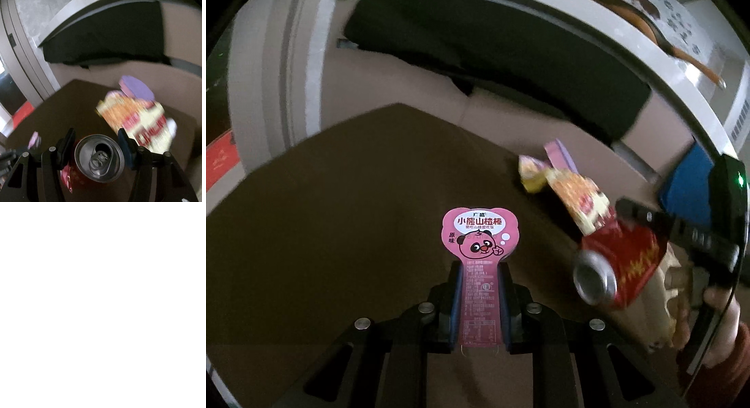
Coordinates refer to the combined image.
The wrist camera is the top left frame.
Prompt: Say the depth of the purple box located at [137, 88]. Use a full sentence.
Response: Along the camera's viewing axis, the purple box located at [137, 88] is 24.7 centimeters out.

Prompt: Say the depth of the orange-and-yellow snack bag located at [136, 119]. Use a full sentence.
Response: Along the camera's viewing axis, the orange-and-yellow snack bag located at [136, 119] is 18.7 centimeters out.

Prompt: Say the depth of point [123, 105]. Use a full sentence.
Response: Along the camera's viewing axis, point [123, 105] is 21.4 centimeters out.

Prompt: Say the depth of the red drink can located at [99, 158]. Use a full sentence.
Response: Along the camera's viewing axis, the red drink can located at [99, 158] is 8.3 centimeters out.

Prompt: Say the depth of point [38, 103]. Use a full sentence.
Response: Along the camera's viewing axis, point [38, 103] is 73.3 centimeters out.

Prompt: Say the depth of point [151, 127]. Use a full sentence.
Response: Along the camera's viewing axis, point [151, 127] is 16.8 centimeters out.

